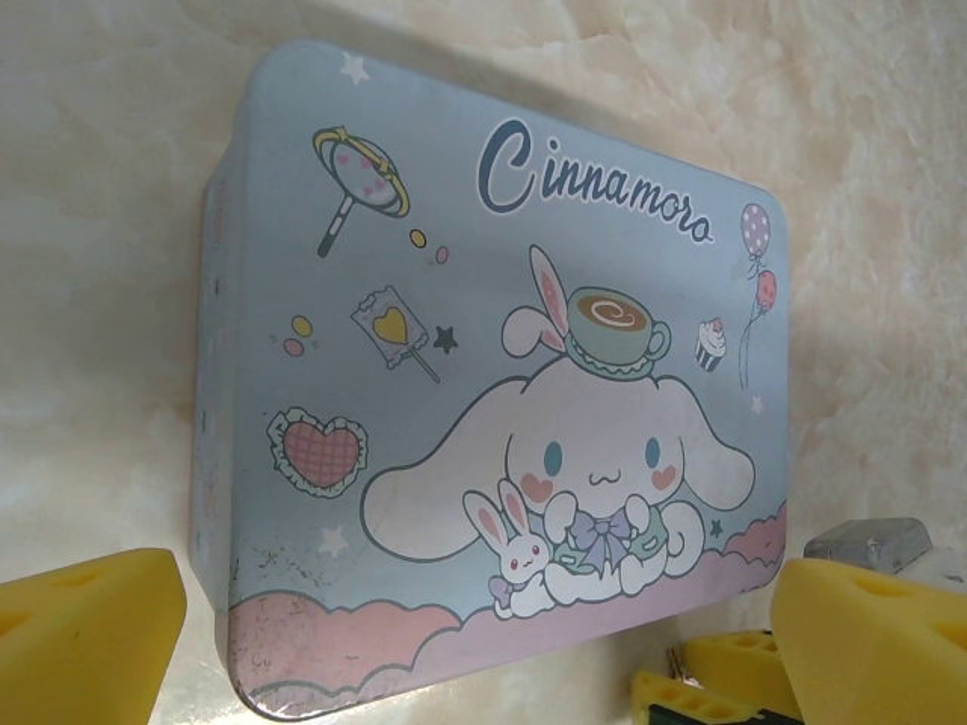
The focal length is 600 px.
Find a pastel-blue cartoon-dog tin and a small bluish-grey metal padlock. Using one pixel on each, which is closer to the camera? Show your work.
Pastel-blue cartoon-dog tin: pixel (499, 227), depth ≈ 13.5 cm
Small bluish-grey metal padlock: pixel (869, 541), depth ≈ 18.3 cm
Depths: 13.5 < 18.3
Closer to the camera: pastel-blue cartoon-dog tin
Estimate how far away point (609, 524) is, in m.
0.153
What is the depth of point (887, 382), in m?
0.398
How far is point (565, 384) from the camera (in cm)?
14.5
